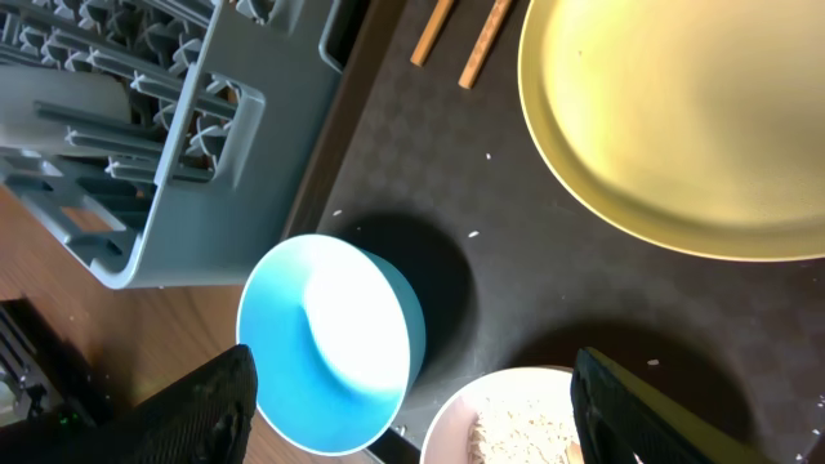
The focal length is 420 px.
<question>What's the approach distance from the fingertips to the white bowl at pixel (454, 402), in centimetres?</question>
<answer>7.4cm or so.</answer>
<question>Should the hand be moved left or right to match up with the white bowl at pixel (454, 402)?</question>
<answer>Right, judging by the image.</answer>
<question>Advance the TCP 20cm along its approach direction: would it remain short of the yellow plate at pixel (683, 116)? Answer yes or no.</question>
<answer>no</answer>
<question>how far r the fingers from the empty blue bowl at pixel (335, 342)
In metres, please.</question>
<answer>My estimate: 0.191m.</answer>
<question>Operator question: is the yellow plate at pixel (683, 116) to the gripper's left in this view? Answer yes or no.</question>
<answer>no</answer>
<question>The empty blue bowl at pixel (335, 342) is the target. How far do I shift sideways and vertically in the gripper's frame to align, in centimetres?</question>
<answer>Move 4.9cm to the left and 11.0cm down.</answer>
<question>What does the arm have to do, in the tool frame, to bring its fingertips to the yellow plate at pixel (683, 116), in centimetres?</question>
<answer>Go 12.6cm to the right, 4.0cm up and 12.4cm forward.</answer>
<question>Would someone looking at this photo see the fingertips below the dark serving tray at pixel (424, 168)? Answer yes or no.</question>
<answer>Yes.</answer>
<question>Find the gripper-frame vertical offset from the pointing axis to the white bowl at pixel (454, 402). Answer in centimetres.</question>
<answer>For the arm to point straight at the white bowl at pixel (454, 402), its up/down shift in the end effector's frame is 8.4cm down.</answer>
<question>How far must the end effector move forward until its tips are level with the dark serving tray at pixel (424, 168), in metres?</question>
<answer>0.173m along the approach axis.</answer>
